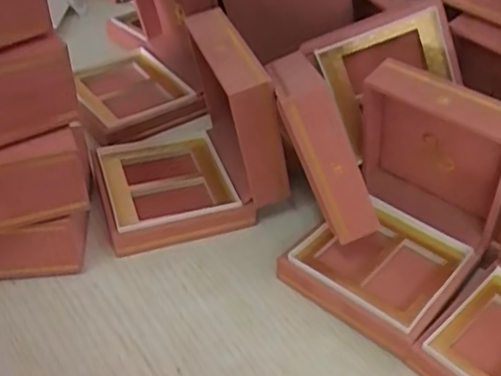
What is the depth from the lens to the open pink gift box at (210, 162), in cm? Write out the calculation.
Edges: (188, 16), (237, 229)
Actual size across the line of sight ≈ 13.4 cm
Size in pixels = sqrt((237 - 188)^2 + (229 - 16)^2) = 219 px
Focal length ≈ 570 px
Depth = focal length * actual size / size in pixels = 570 * 13.4 / 219 = 34.9 cm
